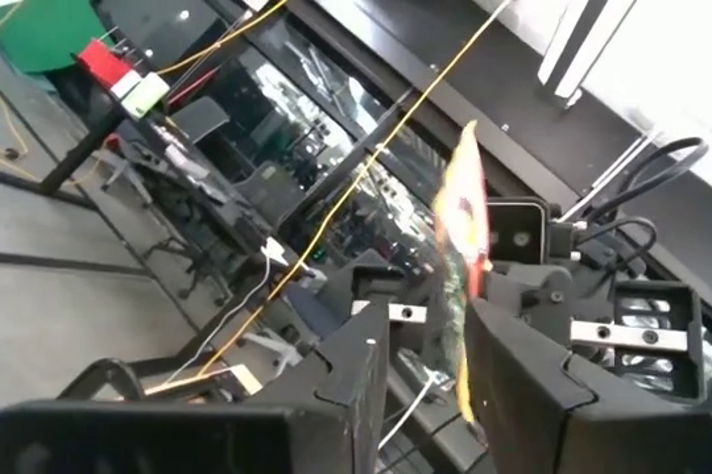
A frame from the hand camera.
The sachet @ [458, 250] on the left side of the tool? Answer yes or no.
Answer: no
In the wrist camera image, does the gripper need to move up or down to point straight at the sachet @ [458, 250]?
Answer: up
